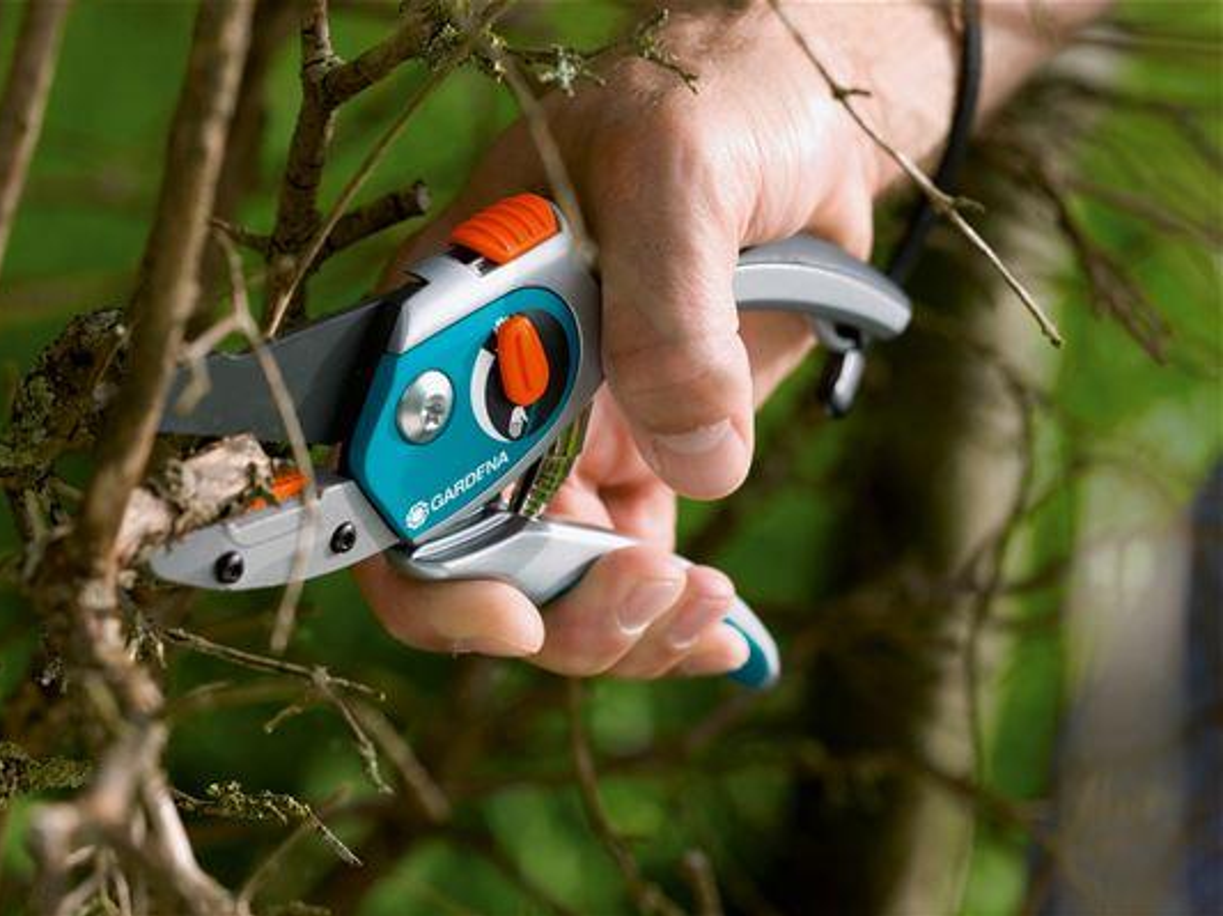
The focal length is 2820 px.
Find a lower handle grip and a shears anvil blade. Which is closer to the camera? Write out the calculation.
Lower handle grip: at (556, 570), depth ≈ 79.9 cm
Shears anvil blade: at (278, 542), depth ≈ 66.4 cm
Depths: 66.4 < 79.9
Answer: shears anvil blade
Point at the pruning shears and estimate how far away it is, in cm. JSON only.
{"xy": [476, 414], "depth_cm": 72.9}
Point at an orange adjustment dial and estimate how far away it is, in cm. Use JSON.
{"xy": [508, 228], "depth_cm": 72.4}
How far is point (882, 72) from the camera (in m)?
0.92
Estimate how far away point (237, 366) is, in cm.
65.1
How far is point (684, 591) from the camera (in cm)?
82.6
